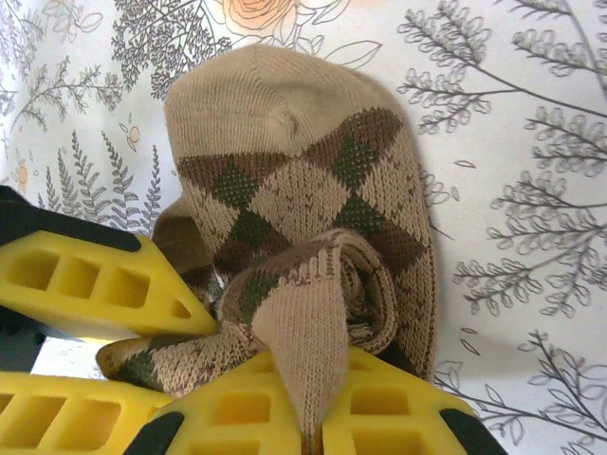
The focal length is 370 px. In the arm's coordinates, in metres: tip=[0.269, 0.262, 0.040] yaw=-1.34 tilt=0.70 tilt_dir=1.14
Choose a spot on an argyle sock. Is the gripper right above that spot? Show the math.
Argyle sock: at (285, 142)
Where the gripper would land: (358, 337)
Gap right in the image ~ -0.016 m
Gap up in the image ~ 0.060 m
Image right, in the arm's axes = (cos(yaw), sin(yaw)) = (cos(-1.34), sin(-1.34)) = (0.229, -0.973)
Image up, in the arm's axes = (-sin(yaw), cos(yaw)) = (0.973, 0.229)
Move = gap right * image right + gap up * image up = -0.016 * (0.229, -0.973) + 0.060 * (0.973, 0.229) = (0.055, 0.029) m
New position = tip + move = (0.269, 0.262) + (0.055, 0.029) = (0.324, 0.291) m
Length of the move = sqrt(0.055**2 + 0.029**2) = 0.062 m
Lined up (within 0.02 m)? 0.062 >= 0.02, so no
